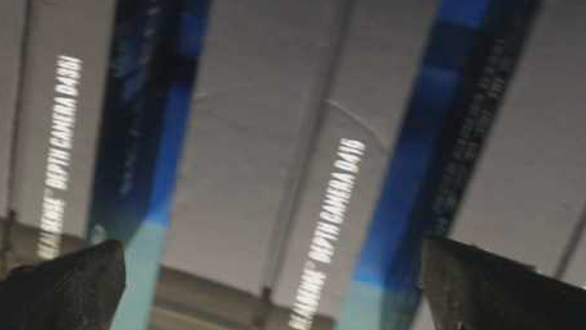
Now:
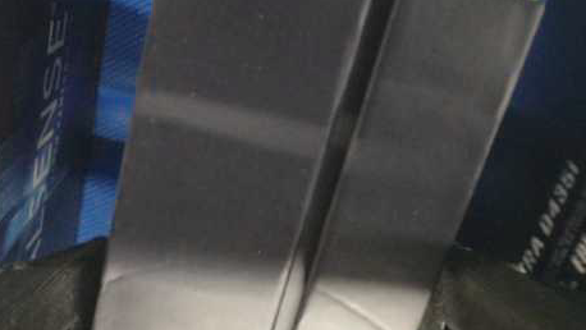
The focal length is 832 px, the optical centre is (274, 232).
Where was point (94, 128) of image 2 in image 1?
[177, 49]
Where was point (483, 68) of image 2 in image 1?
out of view
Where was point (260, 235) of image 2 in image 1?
[293, 65]
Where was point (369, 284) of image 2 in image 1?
[361, 101]
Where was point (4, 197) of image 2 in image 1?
[127, 59]
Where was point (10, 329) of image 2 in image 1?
on the gripper
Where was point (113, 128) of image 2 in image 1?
[191, 46]
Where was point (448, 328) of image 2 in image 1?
on the gripper
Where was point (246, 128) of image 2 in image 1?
out of view
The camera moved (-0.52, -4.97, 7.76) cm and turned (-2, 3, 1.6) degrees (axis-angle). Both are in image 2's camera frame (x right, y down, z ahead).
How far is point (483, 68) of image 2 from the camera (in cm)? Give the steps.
Same point in image 1: out of view, so can't triangulate
Estimated depth ≈ 11.7 cm
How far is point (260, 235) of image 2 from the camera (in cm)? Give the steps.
Same point in image 1: (293, 65)
Lens distortion: small
Corrected for the turn = (293, 65) rotated by (2, -3, -1.6) degrees = (244, 35)
Disparity in y = 35 - 235 = -200 px
Pixels from centre = 35 - 232 = -197 px
Depth = (focal length × move down - pixels from centre × move ahead) / disparity = (832 × (-4.97) - (-197) × 7.76) / (-200) = (-4135.04 - (-1528.72)) / (-200) = -2606.32 / (-200) = 13.0 cm
